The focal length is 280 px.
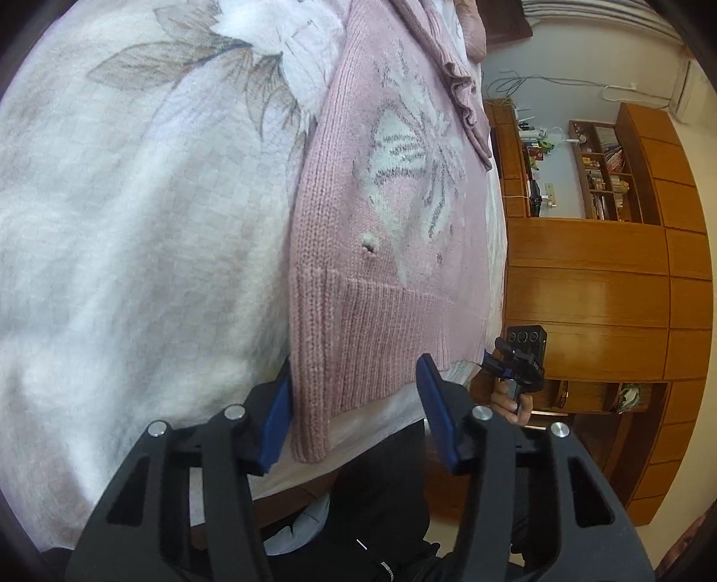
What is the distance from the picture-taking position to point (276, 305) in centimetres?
9.8

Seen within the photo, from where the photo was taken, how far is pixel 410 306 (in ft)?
0.629

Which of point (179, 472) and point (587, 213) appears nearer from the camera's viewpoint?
point (179, 472)

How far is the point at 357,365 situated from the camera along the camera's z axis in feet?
0.463

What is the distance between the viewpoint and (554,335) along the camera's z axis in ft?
5.034

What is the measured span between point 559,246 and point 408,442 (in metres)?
1.807

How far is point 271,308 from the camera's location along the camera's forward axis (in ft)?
0.316

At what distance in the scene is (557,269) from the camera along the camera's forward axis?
1.551 m

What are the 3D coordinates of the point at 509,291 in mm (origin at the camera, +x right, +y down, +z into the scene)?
(1056, -24, 1749)

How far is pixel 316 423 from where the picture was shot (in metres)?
0.104

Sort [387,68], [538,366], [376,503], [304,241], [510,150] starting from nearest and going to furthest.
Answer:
[304,241] < [387,68] < [376,503] < [538,366] < [510,150]

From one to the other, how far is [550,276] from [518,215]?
514 millimetres

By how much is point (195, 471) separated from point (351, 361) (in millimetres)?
91

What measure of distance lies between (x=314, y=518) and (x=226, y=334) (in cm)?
43.1

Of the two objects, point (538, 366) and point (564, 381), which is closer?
point (538, 366)

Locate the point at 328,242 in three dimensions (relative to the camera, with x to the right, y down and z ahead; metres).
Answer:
(-0.013, -0.021, 0.109)

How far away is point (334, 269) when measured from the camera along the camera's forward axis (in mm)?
114

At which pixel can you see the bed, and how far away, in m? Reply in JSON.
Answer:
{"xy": [135, 202], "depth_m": 0.050}

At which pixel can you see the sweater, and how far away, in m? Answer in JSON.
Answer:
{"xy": [386, 233], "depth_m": 0.157}
